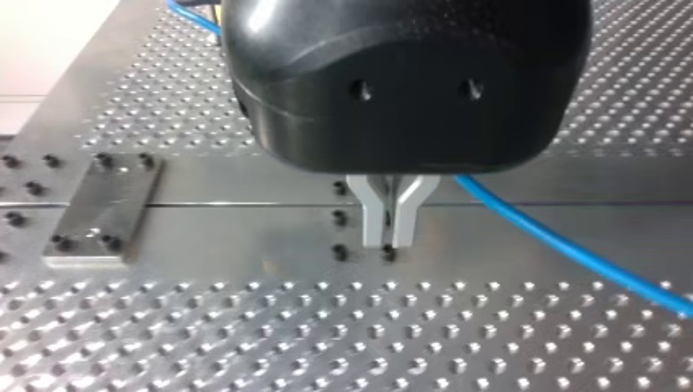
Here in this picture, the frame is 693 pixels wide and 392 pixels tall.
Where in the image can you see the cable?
[572,253]

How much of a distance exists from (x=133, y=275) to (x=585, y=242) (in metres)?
0.28

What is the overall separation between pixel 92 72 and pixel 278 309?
0.33 m

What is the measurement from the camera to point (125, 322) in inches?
10.69

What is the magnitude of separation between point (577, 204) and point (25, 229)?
36.4 cm

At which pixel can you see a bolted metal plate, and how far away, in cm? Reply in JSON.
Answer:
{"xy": [103, 211], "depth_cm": 32.6}

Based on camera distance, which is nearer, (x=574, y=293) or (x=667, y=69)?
(x=574, y=293)

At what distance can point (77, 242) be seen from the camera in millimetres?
306

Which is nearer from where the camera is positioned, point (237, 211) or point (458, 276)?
point (458, 276)

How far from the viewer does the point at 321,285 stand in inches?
11.44

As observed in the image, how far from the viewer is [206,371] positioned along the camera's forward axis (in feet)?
0.82

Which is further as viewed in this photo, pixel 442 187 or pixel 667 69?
pixel 667 69

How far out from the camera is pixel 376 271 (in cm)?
29.6

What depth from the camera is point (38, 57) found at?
4.974 ft

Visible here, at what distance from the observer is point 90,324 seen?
27.1 centimetres

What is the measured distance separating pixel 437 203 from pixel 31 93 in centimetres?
171.4

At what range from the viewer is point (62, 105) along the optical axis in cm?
42.3

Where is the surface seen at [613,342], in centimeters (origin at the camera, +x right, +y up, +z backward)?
(13.8, -6.9, -26.4)

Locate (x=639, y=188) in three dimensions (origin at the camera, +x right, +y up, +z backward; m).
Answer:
(0.202, 0.016, -0.350)
